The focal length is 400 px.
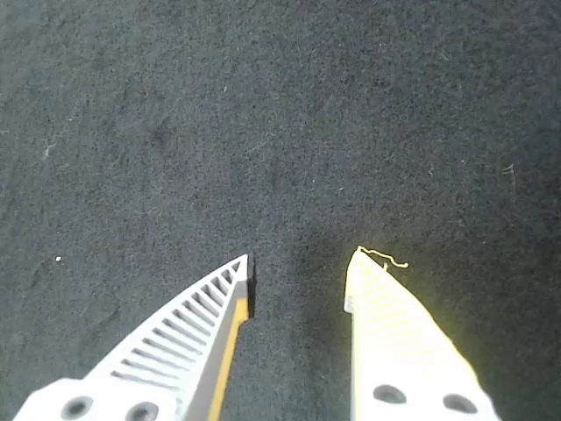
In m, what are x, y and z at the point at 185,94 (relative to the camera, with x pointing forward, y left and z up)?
(0.171, 0.037, 0.048)

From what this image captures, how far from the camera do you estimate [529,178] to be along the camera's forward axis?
13.0 centimetres

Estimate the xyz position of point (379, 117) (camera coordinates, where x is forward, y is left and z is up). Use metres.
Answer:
(0.146, -0.040, 0.032)

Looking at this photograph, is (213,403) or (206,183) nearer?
(213,403)

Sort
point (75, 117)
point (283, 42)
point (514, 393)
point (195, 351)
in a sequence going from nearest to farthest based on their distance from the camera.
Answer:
point (195, 351) → point (514, 393) → point (283, 42) → point (75, 117)

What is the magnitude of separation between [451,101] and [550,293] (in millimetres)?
70

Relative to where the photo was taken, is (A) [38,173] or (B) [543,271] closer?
(B) [543,271]

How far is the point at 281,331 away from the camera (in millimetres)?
143

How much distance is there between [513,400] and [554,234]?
0.052m

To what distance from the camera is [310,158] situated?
15.1cm

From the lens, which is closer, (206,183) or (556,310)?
(556,310)

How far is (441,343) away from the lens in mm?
88

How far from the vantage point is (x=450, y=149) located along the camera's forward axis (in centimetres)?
13.8

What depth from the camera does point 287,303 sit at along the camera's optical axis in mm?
144

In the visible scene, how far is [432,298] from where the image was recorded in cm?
13.1

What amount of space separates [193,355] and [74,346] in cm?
10.3

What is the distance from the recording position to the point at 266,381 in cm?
14.1

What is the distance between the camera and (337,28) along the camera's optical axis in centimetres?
15.7

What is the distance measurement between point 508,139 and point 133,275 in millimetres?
147

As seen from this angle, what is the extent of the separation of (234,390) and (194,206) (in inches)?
2.77

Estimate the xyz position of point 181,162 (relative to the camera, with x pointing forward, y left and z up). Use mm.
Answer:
(166, 37, 18)

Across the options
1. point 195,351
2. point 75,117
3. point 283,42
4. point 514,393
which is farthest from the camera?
point 75,117

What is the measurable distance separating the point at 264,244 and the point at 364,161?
0.048 m
